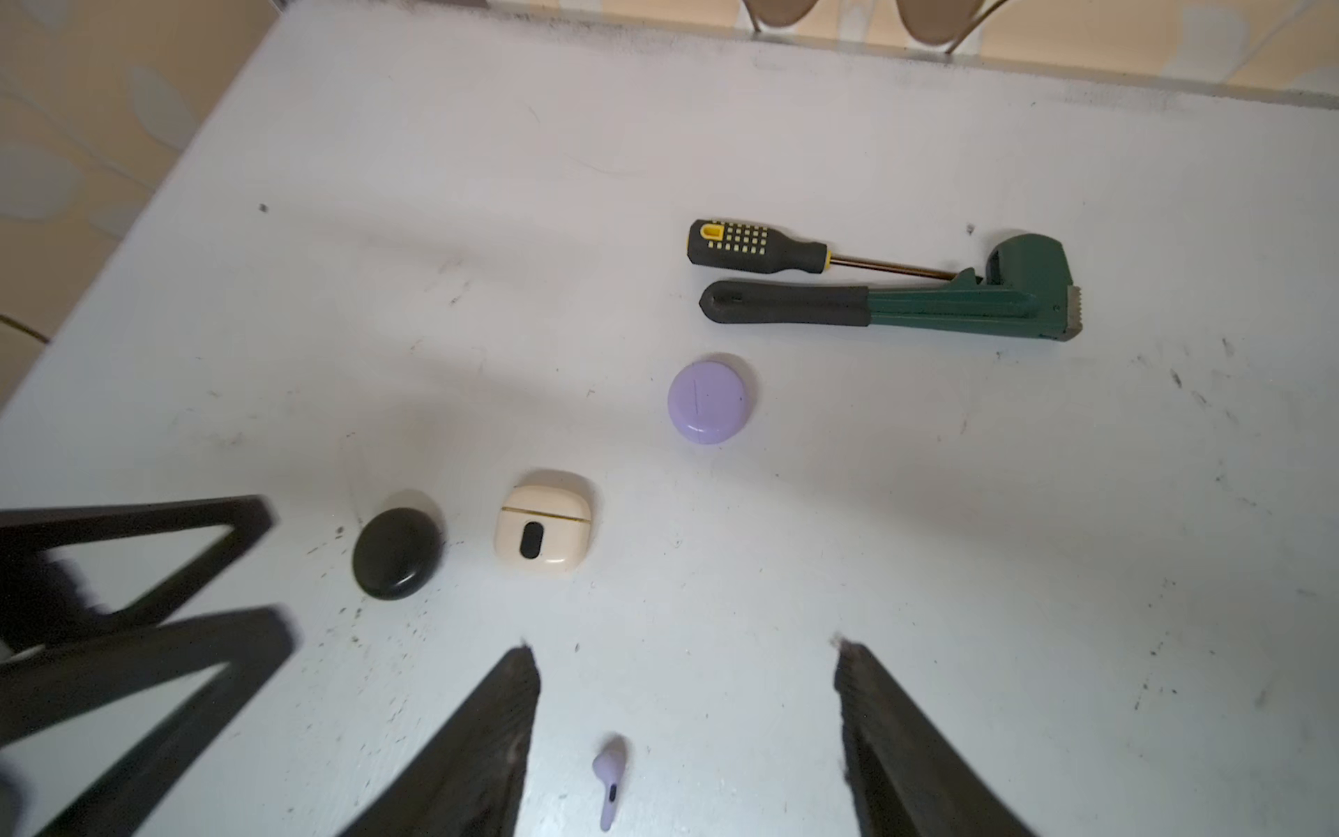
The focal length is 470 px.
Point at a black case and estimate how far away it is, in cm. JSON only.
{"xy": [397, 555], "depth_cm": 26.9}
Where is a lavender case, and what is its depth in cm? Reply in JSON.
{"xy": [711, 402], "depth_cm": 27.9}
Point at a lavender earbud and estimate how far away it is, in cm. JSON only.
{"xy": [610, 786], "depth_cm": 23.1}
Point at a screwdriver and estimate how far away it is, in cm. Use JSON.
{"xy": [758, 248], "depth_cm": 30.0}
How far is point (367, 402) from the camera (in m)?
0.324
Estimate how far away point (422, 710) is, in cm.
26.1
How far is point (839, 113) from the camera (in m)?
0.362
